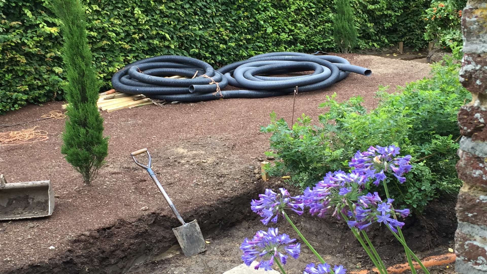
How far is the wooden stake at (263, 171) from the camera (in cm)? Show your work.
Opposite edges: (264, 161), (264, 181)
Real size: about 18.8 cm
Apparent size = 181 - 161 = 20 px
Focal length: about 440 px
Depth = focal length * real size / apparent size = 440 * 18.8 / 20 = 413.6 cm
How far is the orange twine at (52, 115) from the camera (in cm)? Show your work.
Opposite edges: (41, 116), (65, 116)
Real size: about 36.4 cm
Apparent size = 65 - 41 = 24 px
Depth = focal length * real size / apparent size = 440 * 36.4 / 24 = 667.3 cm
